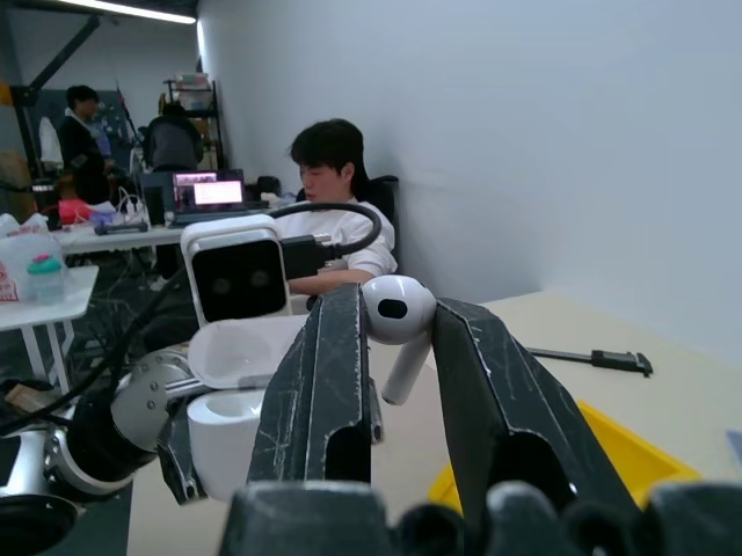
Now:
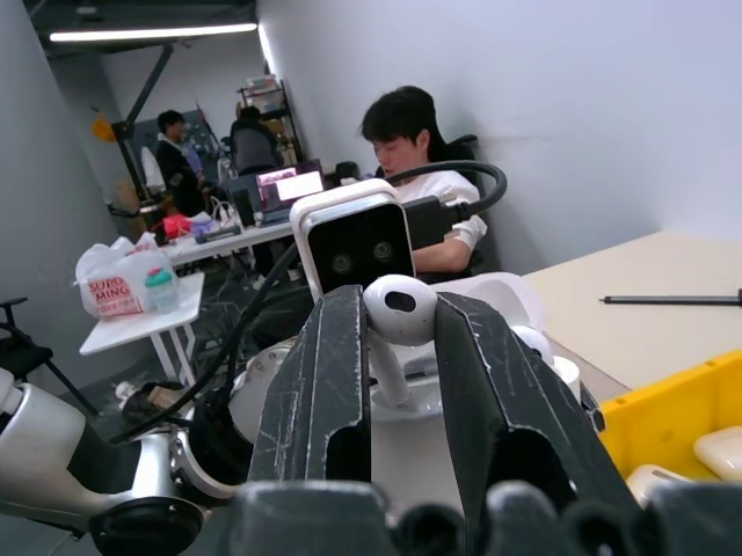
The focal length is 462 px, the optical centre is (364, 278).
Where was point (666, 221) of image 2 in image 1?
[546, 282]
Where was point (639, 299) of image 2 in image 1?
hidden
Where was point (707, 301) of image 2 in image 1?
[568, 358]
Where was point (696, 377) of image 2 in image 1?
hidden
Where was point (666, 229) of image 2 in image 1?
[545, 290]
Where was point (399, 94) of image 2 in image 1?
[331, 125]
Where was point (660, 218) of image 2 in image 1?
[542, 279]
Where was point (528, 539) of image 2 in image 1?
on the gripper
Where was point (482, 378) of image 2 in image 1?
on the gripper
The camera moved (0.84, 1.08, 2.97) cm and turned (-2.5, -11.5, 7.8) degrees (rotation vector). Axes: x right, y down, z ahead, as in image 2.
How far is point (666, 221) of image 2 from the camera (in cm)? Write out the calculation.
Match in image 1: (546, 282)
Lens distortion: small
With the camera's turn undone = (546, 282) rotated by (2.5, 11.5, -7.8) degrees = (661, 227)
Parallax in y = 227 - 221 = 6 px, too small to triangulate
Depth by eye ≈ 83.2 cm
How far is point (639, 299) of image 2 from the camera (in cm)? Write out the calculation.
Match in image 1: hidden, so can't triangulate
Depth by eye ≈ 60.7 cm
